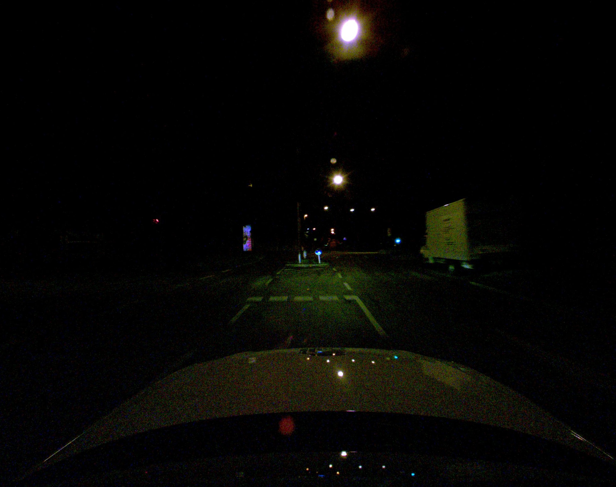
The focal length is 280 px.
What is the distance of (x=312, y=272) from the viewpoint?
14.6 meters

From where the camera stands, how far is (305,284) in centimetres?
1037

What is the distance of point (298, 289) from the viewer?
9163mm

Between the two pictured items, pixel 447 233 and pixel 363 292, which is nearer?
pixel 363 292

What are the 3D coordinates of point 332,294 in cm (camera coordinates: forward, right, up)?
(836, 73, -149)

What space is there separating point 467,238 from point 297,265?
10.8 m

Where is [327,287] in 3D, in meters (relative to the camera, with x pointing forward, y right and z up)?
(9.29, 0.66, -1.46)

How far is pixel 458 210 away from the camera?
10645 millimetres

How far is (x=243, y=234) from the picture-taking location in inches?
1460

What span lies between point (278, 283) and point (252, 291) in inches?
72.9

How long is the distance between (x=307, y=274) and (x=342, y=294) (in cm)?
513

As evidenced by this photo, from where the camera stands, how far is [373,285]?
949cm

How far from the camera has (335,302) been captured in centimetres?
709

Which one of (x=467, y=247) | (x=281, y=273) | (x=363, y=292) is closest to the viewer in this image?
(x=363, y=292)

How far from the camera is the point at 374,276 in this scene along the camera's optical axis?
1195 cm

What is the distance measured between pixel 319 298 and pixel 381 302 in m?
1.64

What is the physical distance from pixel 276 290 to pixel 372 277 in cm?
458

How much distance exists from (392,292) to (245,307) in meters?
4.21

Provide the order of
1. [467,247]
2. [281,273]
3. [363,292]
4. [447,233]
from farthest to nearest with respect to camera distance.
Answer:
[281,273] > [447,233] > [467,247] > [363,292]

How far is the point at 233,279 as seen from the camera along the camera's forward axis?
39.5ft

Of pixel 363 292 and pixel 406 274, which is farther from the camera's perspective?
pixel 406 274

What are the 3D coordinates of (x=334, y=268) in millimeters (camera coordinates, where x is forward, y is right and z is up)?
(15814, 1500, -1403)

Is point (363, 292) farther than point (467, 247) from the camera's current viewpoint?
No
